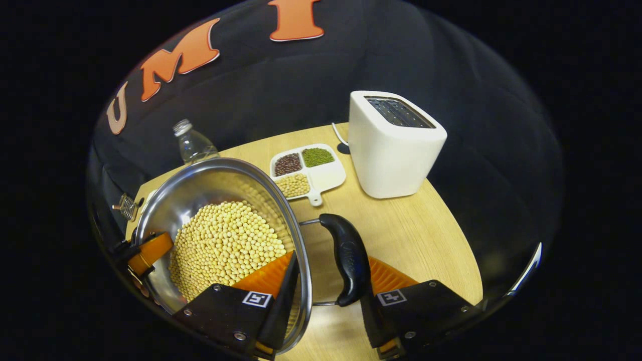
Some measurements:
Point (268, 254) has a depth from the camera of 16.0cm.
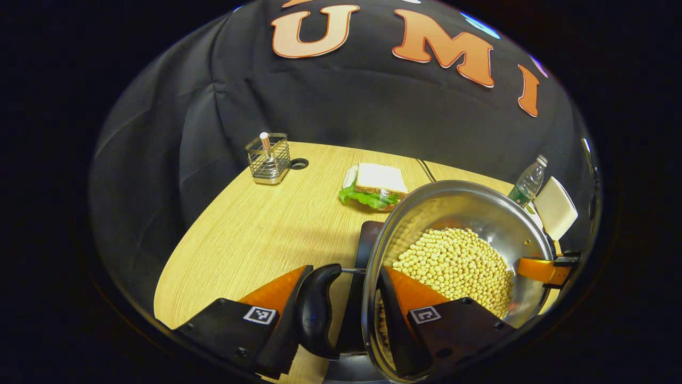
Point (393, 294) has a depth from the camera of 8.8cm.
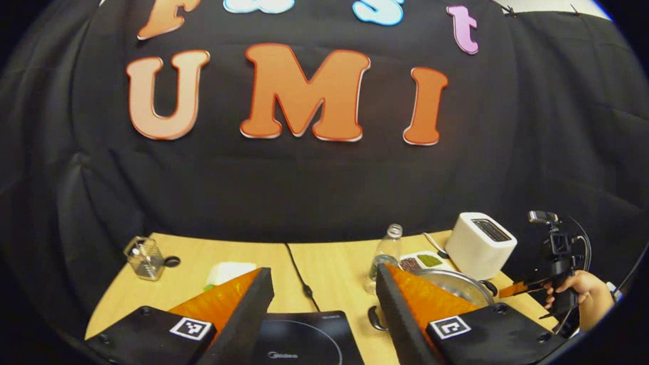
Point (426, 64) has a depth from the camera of 55.3cm.
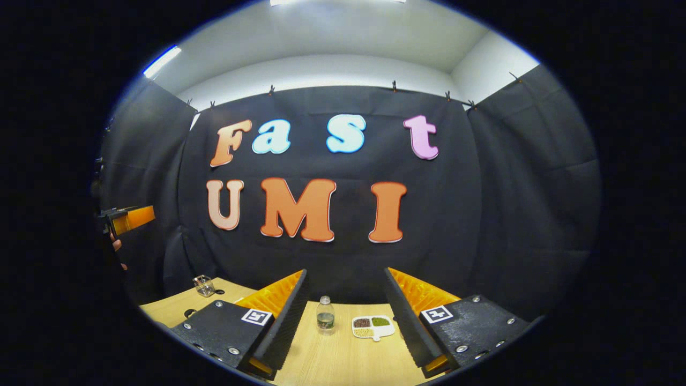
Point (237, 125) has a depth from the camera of 75.3cm.
